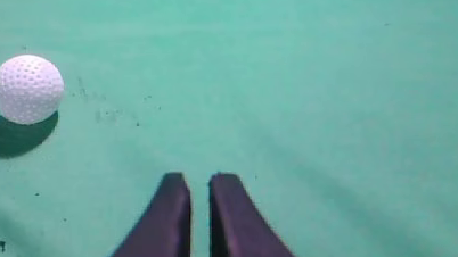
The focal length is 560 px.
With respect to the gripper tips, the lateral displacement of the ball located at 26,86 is 8.9 cm left.
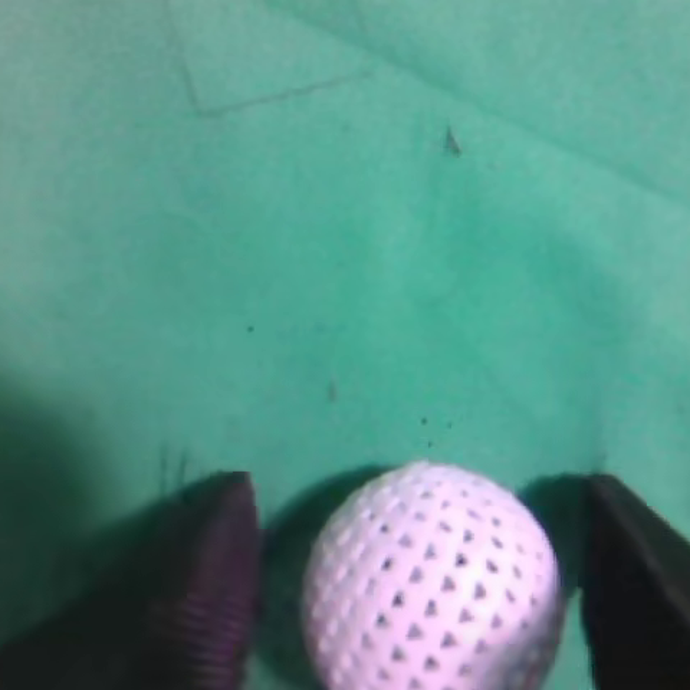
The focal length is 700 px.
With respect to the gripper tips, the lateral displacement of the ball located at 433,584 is 0.2 cm right.
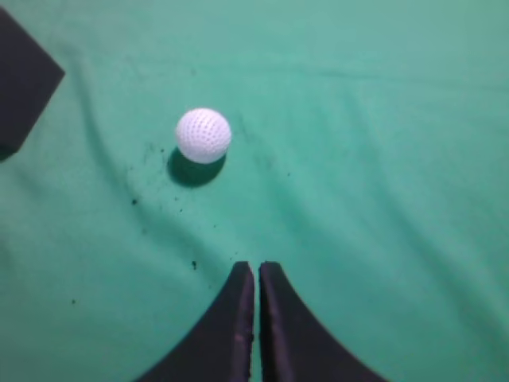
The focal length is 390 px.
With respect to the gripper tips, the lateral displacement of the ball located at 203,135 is 3.0 cm left.
